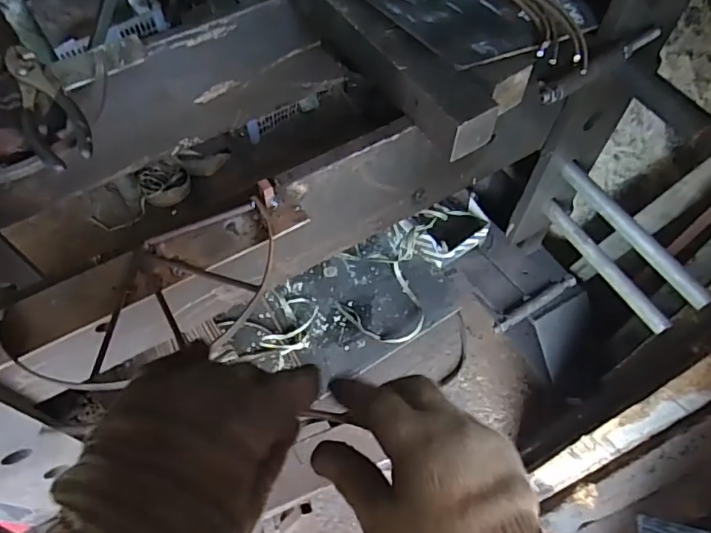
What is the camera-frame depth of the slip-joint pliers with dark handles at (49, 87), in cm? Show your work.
Edge pixels: (11, 47), (85, 157)
Actual size across the line of sight ≈ 13.6 cm
Size in pixels = √((85 − 11)² + (157 − 47)²) = 133 px
Focal length ≈ 540 px
Depth = focal length × actual size / size in pixels = 540 × 13.6 / 133 = 55.2 cm
